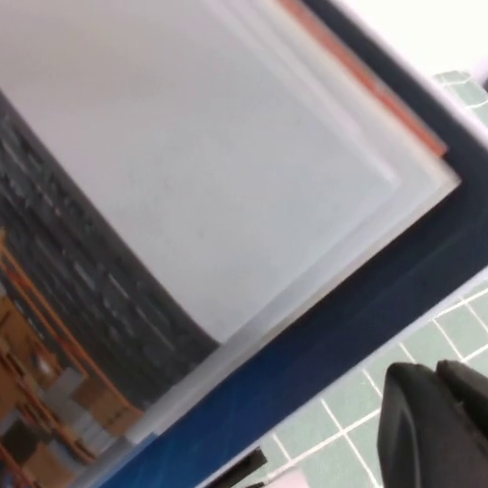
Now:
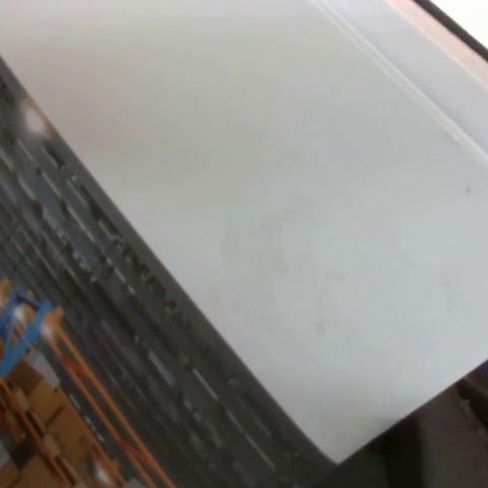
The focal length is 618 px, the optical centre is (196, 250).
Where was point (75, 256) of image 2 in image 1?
[12, 184]
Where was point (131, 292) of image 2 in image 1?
[58, 214]
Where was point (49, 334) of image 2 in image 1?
out of view
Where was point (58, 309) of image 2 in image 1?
[1, 230]
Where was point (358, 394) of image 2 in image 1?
[231, 287]
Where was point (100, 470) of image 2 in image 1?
[42, 362]
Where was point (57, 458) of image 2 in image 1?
[8, 355]
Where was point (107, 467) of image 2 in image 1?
[47, 359]
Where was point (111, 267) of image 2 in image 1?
[41, 193]
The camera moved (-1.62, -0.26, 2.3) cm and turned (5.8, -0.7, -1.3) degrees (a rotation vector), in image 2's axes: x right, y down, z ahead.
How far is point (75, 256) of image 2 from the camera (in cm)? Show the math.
In image 1: (12, 184)
Lens distortion: small
With the camera's turn undone = (12, 184) rotated by (-5.8, 0.7, 1.3) degrees = (22, 243)
Disparity in x = 22 - 75 = -53 px
Pixels from centre = 22 - 196 = -174 px
Depth = (focal length * move right - pixels from centre * move ahead) / disparity = (618 * (-1.62) - (-174) * 2.3) / (-53) = (-1001.16 - (-400.2)) / (-53) = -600.96 / (-53) = 11.3 cm
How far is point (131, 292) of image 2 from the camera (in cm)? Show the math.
In image 1: (58, 214)
Lens distortion: small
With the camera's turn undone = (58, 214) rotated by (-5.8, 0.7, 1.3) degrees = (66, 274)
Disparity in x = 66 - 131 = -65 px
Pixels from centre = 66 - 196 = -130 px
Depth = (focal length * move right - pixels from centre * move ahead) / disparity = (618 * (-1.62) - (-130) * 2.3) / (-65) = (-1001.16 - (-299)) / (-65) = -702.16 / (-65) = 10.8 cm
